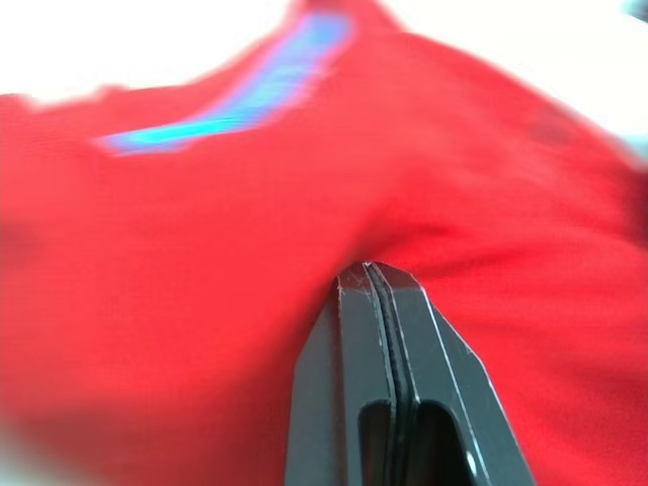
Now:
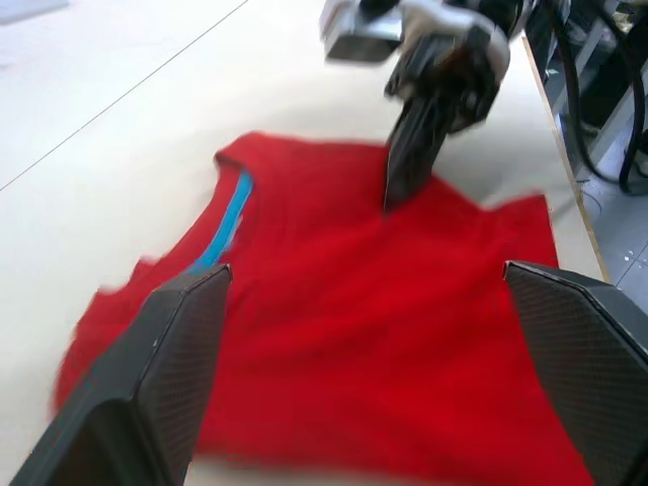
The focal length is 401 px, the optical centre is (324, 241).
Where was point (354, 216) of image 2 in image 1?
moved
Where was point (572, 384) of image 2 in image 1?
on the gripper
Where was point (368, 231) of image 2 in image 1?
moved
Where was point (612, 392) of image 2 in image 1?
on the gripper
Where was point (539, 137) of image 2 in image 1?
out of view
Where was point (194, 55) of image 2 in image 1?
out of view
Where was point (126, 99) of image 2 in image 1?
out of view
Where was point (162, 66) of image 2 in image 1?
out of view
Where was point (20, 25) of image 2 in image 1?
out of view
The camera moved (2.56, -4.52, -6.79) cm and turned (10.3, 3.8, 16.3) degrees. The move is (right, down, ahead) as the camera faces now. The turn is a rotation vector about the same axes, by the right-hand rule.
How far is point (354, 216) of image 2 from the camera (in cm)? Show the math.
In image 1: it moved, so can't triangulate
Depth by eye ≈ 20.4 cm
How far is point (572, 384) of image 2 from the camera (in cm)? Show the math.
In image 1: it moves with the camera, so can't triangulate
Depth by eye ≈ 7.4 cm
